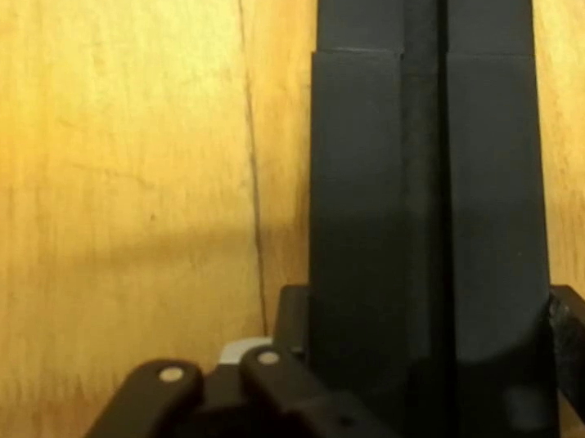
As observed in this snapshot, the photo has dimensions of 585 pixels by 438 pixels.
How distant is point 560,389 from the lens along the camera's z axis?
15.0cm

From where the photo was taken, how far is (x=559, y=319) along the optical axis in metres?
0.151

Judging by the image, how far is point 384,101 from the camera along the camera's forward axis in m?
0.168

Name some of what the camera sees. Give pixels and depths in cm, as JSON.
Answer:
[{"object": "black bar", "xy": [497, 149], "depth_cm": 16.3}]

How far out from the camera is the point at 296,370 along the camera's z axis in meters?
0.113

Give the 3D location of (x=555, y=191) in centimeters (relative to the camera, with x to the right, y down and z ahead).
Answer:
(8.0, -0.8, 17.8)

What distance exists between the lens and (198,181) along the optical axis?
0.583ft

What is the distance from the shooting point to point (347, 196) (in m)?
0.160

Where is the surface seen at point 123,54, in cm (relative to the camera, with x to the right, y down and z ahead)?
(-5.1, -5.0, 18.6)

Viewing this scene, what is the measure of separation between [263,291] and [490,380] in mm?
66

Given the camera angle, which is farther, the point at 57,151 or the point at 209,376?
the point at 57,151

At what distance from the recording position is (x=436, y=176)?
6.63 inches

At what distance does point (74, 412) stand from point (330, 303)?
0.076 m

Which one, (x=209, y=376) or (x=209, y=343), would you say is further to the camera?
(x=209, y=343)

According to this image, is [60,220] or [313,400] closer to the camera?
[313,400]

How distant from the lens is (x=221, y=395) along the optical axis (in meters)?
0.114

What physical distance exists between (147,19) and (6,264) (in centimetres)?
8.4

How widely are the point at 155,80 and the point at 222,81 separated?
0.020 meters
